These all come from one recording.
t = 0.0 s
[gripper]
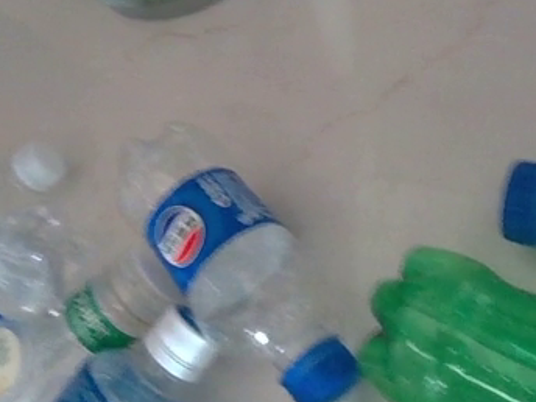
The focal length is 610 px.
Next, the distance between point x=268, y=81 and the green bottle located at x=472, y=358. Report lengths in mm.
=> The vector from point x=268, y=81 to the green bottle located at x=472, y=358 has a length of 201 mm.
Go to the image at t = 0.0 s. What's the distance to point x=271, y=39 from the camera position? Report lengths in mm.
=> Seen from the camera, point x=271, y=39 lies at a depth of 362 mm.
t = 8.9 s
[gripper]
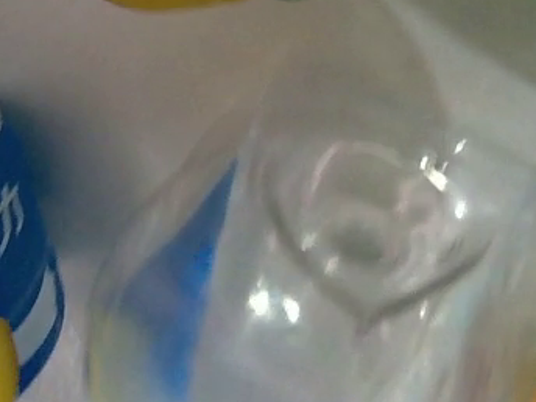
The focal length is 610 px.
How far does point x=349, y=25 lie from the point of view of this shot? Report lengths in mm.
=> From the viewpoint of this photo, point x=349, y=25 is 89 mm away.
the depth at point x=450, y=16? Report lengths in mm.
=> The distance between the lens and point x=450, y=16 is 83 mm.
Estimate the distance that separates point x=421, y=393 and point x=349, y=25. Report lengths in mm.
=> Straight-line distance, point x=421, y=393 to point x=349, y=25: 57 mm.
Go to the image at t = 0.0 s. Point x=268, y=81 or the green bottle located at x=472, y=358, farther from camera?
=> Between point x=268, y=81 and the green bottle located at x=472, y=358, the greater distance from the camera belongs to point x=268, y=81.
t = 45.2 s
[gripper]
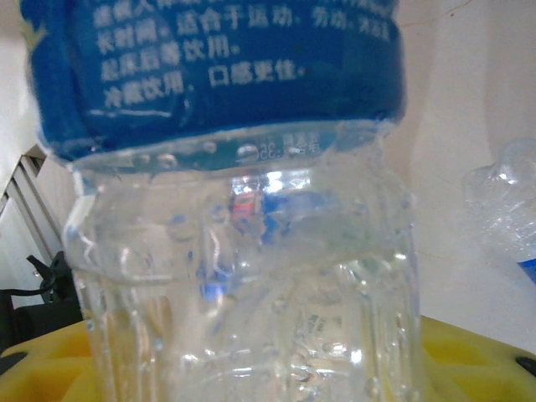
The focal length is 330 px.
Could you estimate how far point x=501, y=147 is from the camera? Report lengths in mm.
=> The depth of point x=501, y=147 is 187 mm.
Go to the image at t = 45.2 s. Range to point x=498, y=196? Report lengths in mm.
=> Measured from the camera, point x=498, y=196 is 166 mm away.
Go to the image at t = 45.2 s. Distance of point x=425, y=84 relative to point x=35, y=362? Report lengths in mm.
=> The actual distance between point x=35, y=362 and point x=425, y=84 is close to 238 mm.
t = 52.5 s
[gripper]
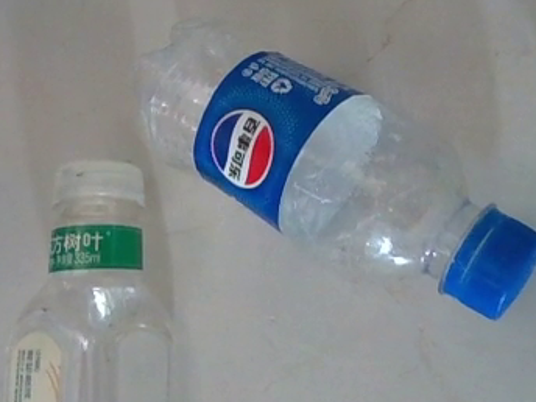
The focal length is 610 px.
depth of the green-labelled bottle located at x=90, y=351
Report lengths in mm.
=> From the viewpoint of this photo, the green-labelled bottle located at x=90, y=351 is 242 mm away.
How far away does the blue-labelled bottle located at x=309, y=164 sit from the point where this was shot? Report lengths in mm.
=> The camera sees the blue-labelled bottle located at x=309, y=164 at a depth of 192 mm.
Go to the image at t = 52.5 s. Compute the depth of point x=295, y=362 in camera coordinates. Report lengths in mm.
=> Seen from the camera, point x=295, y=362 lies at a depth of 251 mm.
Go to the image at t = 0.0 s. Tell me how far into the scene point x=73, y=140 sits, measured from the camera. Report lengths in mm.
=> The estimated depth of point x=73, y=140 from the camera is 422 mm.
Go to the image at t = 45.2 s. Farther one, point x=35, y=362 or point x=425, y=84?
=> Of point x=35, y=362 and point x=425, y=84, the more distant from the viewpoint is point x=425, y=84.
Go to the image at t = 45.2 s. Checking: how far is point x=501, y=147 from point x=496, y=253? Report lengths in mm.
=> Measured in 3D, the distance from point x=501, y=147 to point x=496, y=253 is 61 mm.
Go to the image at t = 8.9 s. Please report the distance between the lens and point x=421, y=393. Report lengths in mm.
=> From where the picture was taken, point x=421, y=393 is about 98 mm away.
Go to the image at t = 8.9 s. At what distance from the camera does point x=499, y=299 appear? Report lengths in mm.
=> The distance between the lens and point x=499, y=299 is 93 mm.
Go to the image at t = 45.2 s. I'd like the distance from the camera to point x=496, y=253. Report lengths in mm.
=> By my estimate, point x=496, y=253 is 182 mm from the camera.
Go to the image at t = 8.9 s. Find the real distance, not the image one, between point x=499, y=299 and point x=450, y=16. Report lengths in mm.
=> A straight line from point x=499, y=299 to point x=450, y=16 would be 42 mm long.
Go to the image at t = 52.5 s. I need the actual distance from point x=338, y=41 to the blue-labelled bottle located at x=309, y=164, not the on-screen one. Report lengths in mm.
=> Point x=338, y=41 and the blue-labelled bottle located at x=309, y=164 sit about 84 mm from each other.
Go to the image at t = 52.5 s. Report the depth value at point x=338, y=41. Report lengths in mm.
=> Measured from the camera, point x=338, y=41 is 253 mm away.
